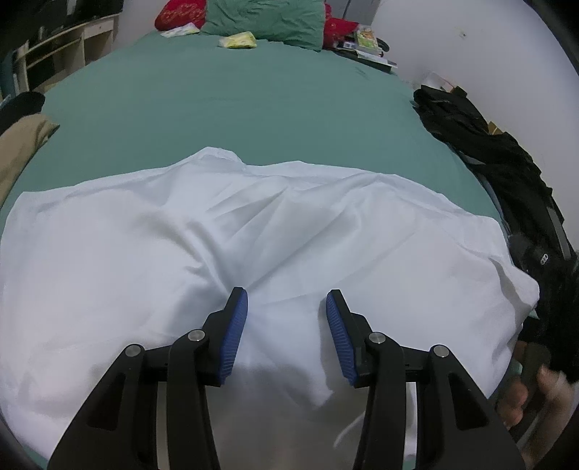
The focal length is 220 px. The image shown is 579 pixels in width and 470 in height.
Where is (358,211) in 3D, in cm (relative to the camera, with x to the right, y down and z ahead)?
(5.4, -1.9, 16.1)

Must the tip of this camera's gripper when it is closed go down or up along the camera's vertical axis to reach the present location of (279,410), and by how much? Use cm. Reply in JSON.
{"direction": "down", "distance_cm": 5.1}

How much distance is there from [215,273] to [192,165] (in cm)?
9.0

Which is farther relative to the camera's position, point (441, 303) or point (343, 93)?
point (343, 93)

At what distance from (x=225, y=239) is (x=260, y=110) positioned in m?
0.205

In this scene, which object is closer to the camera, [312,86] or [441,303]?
[441,303]

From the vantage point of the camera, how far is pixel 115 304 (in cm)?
9.4

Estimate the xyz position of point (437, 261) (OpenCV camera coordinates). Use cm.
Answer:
(12.9, 2.2, 15.9)

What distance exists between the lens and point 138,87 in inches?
9.93

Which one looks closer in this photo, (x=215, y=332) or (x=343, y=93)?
(x=215, y=332)

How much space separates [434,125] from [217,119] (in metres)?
0.515

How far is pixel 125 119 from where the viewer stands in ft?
0.643

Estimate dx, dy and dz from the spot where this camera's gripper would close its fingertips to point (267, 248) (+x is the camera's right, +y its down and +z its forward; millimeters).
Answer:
(-11, -28, 3)

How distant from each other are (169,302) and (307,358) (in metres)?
0.078

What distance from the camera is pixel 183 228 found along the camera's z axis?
0.123 metres

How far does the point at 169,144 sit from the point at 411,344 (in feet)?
0.857

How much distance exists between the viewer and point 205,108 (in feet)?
0.768

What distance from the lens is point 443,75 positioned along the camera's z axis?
1343 mm

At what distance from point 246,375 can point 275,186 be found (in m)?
0.120

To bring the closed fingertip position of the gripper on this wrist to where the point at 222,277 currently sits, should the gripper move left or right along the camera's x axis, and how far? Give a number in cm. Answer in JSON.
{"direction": "left", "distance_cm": 3.6}

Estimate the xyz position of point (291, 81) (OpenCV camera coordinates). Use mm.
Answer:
(9, -297, 355)

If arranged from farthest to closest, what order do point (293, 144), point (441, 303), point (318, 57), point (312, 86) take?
point (318, 57) > point (312, 86) > point (293, 144) > point (441, 303)

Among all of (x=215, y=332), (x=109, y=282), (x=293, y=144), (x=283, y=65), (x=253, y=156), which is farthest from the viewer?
(x=283, y=65)

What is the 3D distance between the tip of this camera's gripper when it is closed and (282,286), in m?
0.009

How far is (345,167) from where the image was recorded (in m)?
0.207

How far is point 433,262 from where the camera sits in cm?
15.7

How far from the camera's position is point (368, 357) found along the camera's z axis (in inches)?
2.66
